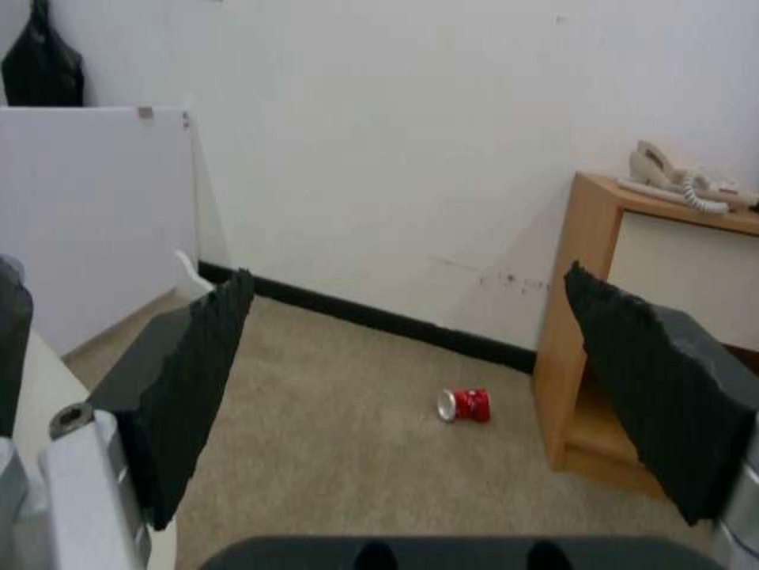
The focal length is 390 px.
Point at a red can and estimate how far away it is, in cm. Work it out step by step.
Position in the image: (466, 406)
Edge pixels: (437, 405), (489, 405)
Size in pixels = 489 − 437 = 52 px
True size ≈ 12.1 cm
Depth = focal length × true size ÷ size in pixels = 390 × 12.1 ÷ 52 = 90.8 cm
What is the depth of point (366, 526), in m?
0.652
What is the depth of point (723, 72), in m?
0.827
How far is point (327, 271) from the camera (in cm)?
116.8
